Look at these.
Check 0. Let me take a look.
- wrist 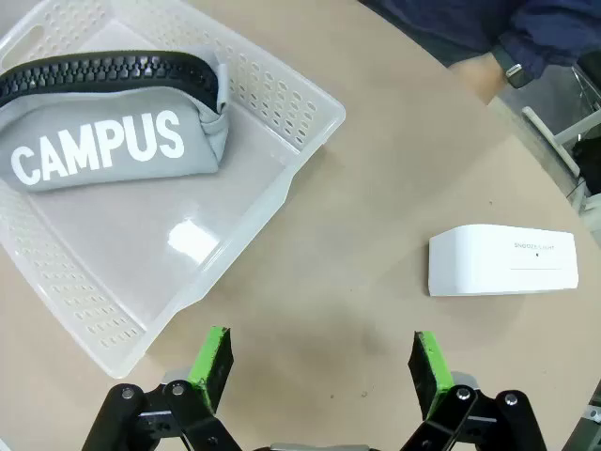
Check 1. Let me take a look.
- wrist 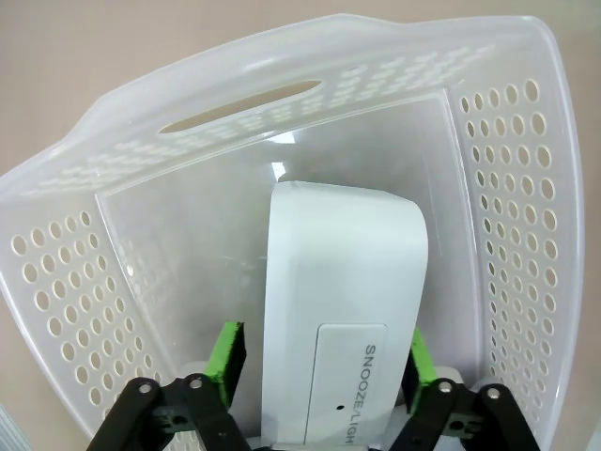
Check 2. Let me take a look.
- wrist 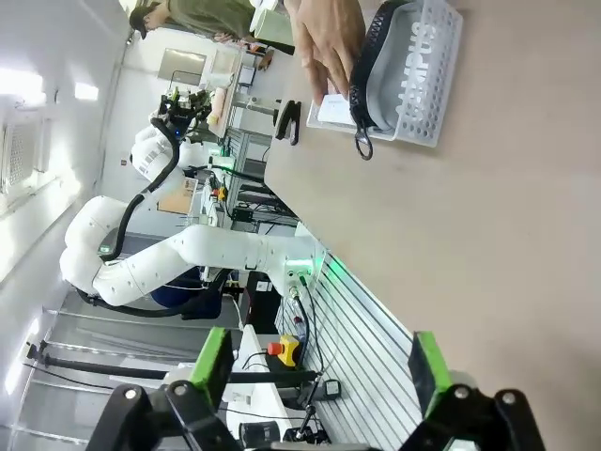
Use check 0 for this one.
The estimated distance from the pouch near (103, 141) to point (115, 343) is 6 in.
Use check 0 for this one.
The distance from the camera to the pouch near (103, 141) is 8 in.
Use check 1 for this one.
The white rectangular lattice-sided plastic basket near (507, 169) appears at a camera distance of 5 in.
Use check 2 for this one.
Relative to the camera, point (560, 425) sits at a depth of 8 in.
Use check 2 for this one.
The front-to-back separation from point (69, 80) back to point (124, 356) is 18 in.
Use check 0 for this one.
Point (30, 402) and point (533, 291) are 17 in apart.
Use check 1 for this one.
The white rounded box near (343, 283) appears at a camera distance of 4 in.
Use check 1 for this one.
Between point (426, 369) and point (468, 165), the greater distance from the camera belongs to point (468, 165).
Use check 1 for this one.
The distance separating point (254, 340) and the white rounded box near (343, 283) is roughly 4 in.
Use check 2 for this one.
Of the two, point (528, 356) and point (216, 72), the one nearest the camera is point (528, 356).
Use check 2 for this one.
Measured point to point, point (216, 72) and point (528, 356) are 91 in apart.
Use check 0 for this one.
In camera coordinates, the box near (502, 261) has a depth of 8 in.
